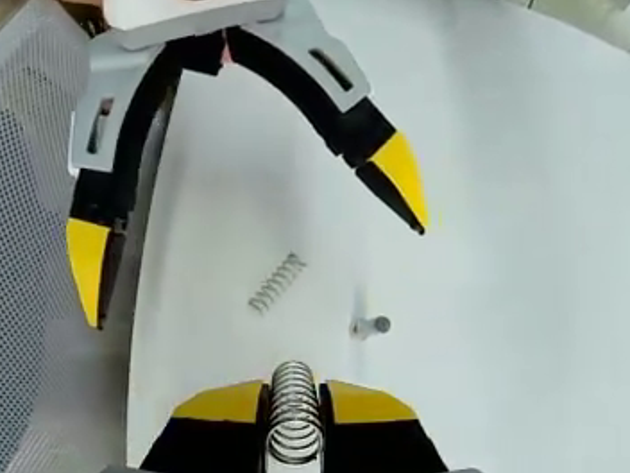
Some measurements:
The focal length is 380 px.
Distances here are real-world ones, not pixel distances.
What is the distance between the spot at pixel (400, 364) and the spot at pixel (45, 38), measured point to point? 14.0 inches
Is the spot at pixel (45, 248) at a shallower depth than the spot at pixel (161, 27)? No
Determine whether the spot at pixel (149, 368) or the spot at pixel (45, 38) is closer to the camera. The spot at pixel (45, 38)
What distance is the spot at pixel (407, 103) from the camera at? 14.2 inches
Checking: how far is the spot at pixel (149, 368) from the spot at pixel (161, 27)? 9.3 inches
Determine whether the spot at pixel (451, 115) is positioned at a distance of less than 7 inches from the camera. No
